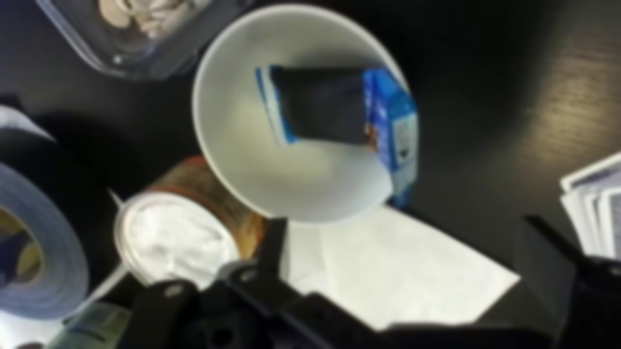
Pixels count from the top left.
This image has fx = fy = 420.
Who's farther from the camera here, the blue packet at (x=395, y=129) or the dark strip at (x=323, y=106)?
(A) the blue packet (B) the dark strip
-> (B) the dark strip
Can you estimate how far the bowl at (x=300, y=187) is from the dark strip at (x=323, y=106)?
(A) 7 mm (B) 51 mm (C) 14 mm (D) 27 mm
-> (B) 51 mm
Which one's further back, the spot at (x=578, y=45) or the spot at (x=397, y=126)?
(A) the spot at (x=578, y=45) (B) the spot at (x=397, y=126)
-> (A) the spot at (x=578, y=45)
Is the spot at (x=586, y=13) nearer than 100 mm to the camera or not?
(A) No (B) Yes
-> (A) No
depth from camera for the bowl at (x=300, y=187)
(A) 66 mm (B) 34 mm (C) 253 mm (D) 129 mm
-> (C) 253 mm
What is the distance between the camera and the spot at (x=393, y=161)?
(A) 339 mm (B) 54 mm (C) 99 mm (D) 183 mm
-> (D) 183 mm
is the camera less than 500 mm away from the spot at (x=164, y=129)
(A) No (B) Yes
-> (B) Yes
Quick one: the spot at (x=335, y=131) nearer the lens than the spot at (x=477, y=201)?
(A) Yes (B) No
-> (A) Yes
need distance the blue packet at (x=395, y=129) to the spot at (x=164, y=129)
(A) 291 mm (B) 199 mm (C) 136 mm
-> (B) 199 mm
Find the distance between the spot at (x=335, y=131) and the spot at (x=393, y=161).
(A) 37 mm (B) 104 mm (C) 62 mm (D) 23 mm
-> (C) 62 mm
